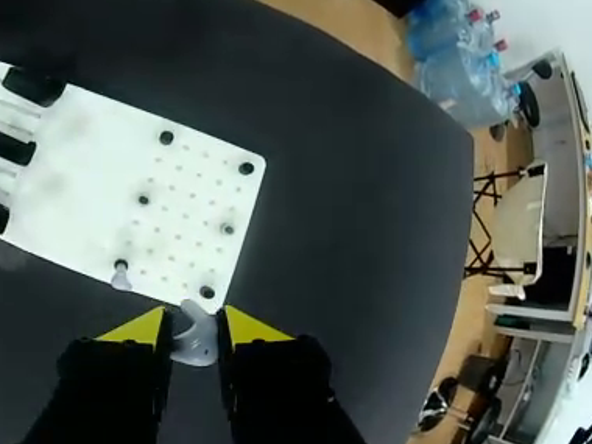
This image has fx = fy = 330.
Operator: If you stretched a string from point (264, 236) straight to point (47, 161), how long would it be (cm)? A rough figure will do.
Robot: 22 cm.
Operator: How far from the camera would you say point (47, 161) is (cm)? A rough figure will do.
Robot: 22 cm.
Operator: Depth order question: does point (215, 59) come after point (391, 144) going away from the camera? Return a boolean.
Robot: False
